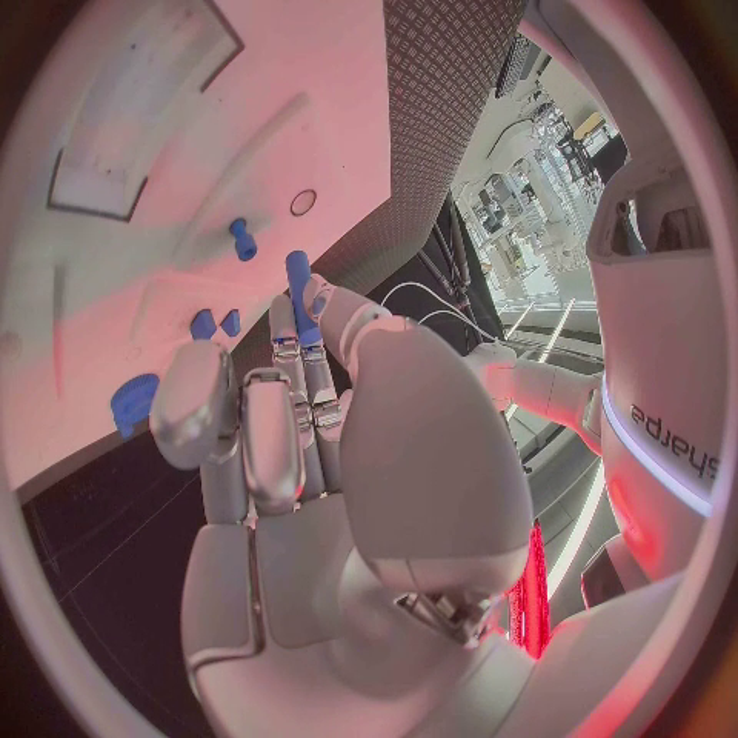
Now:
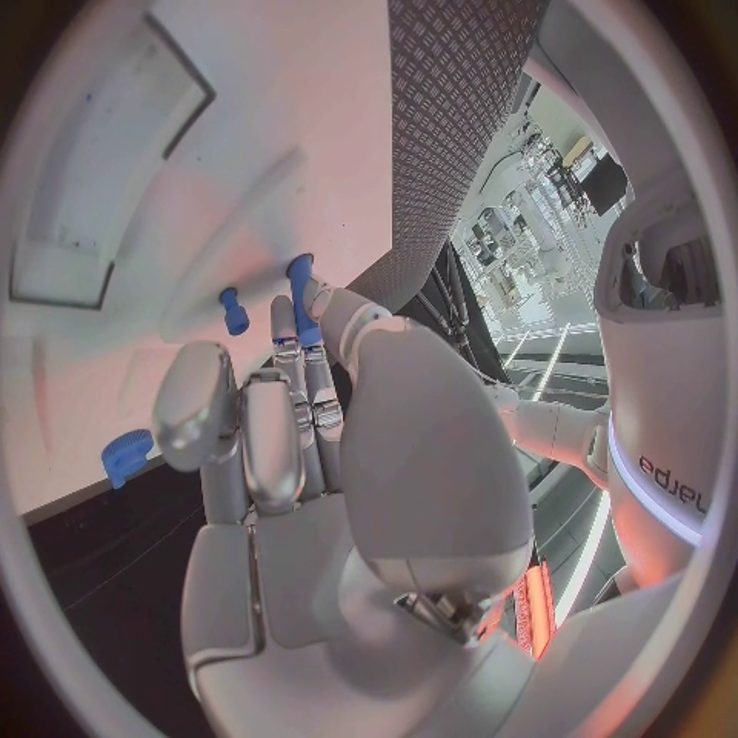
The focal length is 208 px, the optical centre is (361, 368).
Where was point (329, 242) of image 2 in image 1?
[331, 181]
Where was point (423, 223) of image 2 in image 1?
[422, 171]
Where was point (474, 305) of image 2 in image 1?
[477, 269]
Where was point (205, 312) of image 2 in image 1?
[216, 241]
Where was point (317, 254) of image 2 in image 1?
[319, 191]
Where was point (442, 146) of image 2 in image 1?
[437, 97]
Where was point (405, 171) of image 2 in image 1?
[402, 119]
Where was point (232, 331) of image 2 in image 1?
[242, 256]
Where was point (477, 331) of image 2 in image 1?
[479, 296]
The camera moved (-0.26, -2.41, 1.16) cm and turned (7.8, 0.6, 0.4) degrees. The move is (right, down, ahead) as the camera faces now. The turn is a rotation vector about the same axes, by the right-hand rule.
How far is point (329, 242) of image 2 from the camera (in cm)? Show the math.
In image 1: (331, 181)
Lens distortion: too large to triangulate
Depth ≈ 14.4 cm
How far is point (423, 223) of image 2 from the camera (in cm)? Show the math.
In image 1: (422, 171)
Lens distortion: too large to triangulate
Depth ≈ 22.8 cm
